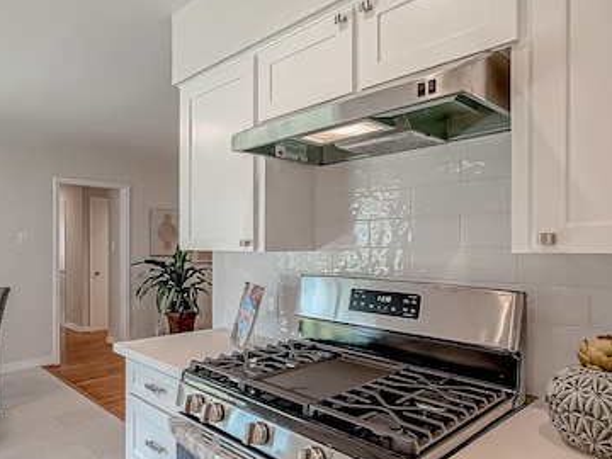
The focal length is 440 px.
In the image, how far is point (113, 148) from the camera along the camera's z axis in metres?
4.77

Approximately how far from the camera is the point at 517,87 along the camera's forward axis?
1.20 m

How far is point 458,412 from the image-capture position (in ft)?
3.70

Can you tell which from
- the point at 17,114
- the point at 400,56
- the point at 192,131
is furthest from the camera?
the point at 17,114

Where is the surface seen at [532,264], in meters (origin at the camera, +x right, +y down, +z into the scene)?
(0.63, 0.11, 1.45)

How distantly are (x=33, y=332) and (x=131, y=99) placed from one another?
2802 millimetres

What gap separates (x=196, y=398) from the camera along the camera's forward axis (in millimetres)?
1287

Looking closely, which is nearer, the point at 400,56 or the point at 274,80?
the point at 400,56

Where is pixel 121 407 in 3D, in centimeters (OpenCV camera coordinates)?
(-150, 144, 326)

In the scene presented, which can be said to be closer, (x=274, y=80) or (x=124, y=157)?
(x=274, y=80)

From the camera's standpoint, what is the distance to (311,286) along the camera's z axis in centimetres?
179

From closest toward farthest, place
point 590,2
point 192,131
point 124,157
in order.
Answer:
point 590,2 → point 192,131 → point 124,157

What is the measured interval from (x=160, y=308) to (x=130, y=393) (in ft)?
6.33

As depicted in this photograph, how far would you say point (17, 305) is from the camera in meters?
4.04

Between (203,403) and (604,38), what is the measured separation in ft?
4.30

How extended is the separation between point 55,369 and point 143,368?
3.32 meters

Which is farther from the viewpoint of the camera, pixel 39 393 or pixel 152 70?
pixel 39 393

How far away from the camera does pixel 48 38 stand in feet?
6.92

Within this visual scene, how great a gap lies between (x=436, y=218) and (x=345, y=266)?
391mm

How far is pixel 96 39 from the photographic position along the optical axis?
2.18 meters

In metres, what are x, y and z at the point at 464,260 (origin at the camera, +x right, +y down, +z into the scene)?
(0.48, 0.11, 1.56)

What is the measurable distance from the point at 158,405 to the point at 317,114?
1171mm

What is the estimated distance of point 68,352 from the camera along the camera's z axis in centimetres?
484
